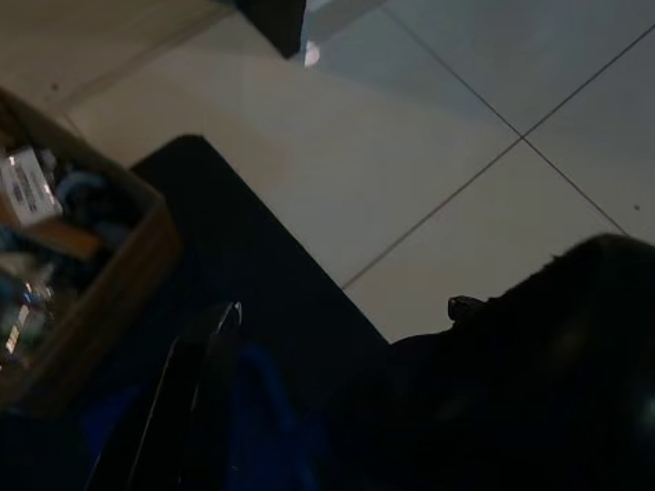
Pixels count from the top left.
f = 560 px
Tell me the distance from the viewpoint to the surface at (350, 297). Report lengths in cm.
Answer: 76
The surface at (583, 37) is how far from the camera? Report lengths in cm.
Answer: 91
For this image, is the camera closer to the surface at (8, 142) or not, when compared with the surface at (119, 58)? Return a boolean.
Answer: True
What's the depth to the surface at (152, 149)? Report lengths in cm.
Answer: 79
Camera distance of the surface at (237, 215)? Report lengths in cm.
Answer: 77
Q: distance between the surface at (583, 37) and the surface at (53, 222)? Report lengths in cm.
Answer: 85
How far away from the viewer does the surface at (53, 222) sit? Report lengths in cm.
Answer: 59
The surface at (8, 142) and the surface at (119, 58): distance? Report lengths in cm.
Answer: 22
